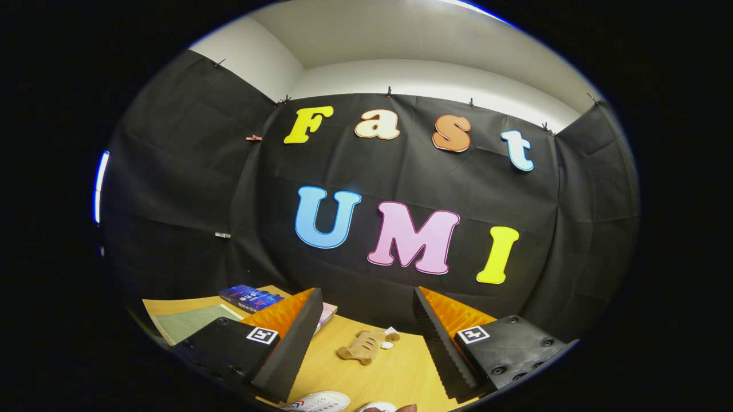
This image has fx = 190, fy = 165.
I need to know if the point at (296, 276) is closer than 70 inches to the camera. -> yep
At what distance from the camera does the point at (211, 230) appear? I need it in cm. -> 80.9
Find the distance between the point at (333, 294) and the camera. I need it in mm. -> 815
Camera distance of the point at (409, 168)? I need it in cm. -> 82.7
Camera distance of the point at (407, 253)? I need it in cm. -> 77.2
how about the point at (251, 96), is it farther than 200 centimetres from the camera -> nope
